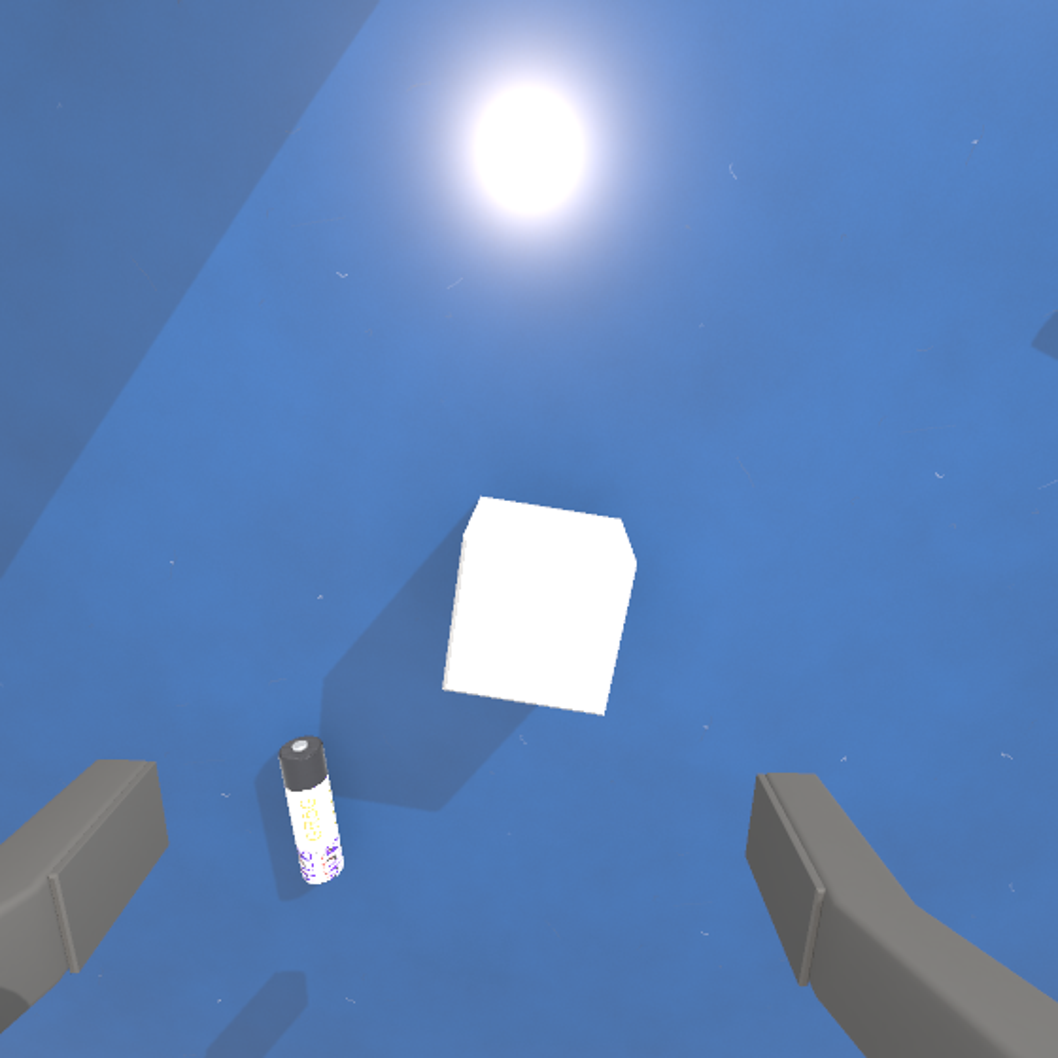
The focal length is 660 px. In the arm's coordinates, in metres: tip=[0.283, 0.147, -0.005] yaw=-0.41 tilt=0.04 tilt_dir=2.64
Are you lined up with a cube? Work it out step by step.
Cube: at (539, 605)
Spot straight below the gripper: (492, 638)
Gap right in the picture ≈ 0.011 m
Gap up in the picture ≈ 0.009 m
Picture right, in the arm's axes = (cos(yaw), sin(yaw)) = (cos(-0.41), sin(-0.41)) = (0.917, -0.399)
Picture up, in the arm's axes = (-sin(yaw), cos(yaw)) = (0.399, 0.917)
Move = gap right × picture right + gap up × picture up = 0.011 × (0.917, -0.399) + 0.009 × (0.399, 0.917) = (0.014, 0.004) m
New position = tip + move = (0.283, 0.147) + (0.014, 0.004) = (0.297, 0.151) m
Distance to move = √(0.014² + 0.004²) = 0.015 m
Lined up (within 0.02 m)? 0.015 < 0.02, so yes
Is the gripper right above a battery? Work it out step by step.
Battery: at (310, 809)
Spot straight below the gripper: (492, 638)
Gap right in the picture ≈ -0.063 m
Gap up in the picture ≈ -0.080 m
Picture right, in the arm's axes = (cos(yaw), sin(yaw)) = (cos(-0.41), sin(-0.41)) = (0.917, -0.399)
Picture up, in the arm's axes = (-sin(yaw), cos(yaw)) = (0.399, 0.917)
Move = gap right × picture right + gap up × picture up = -0.063 × (0.917, -0.399) + (-0.080) × (0.399, 0.917) = (-0.090, -0.048) m
New position = tip + move = (0.283, 0.147) + (-0.090, -0.048) = (0.193, 0.099) m
Distance to move = √((-0.090)² + (-0.048)²) = 0.102 m
Lined up (within 0.02 m)? 0.102 ≥ 0.02, so no
